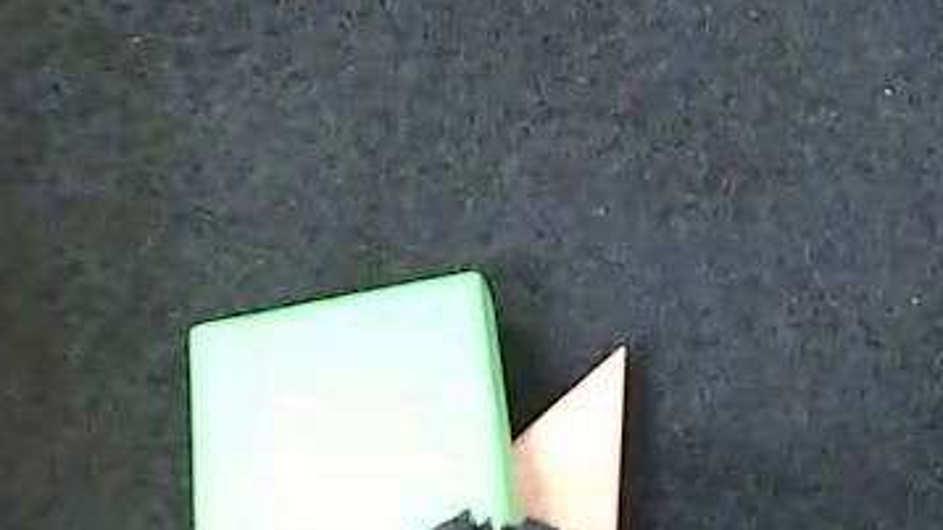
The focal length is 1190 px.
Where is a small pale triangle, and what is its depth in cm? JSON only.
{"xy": [580, 470], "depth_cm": 13.9}
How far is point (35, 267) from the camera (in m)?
0.15
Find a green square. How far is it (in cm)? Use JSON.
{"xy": [343, 439], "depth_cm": 13.2}
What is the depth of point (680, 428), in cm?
14.8
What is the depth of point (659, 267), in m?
0.15
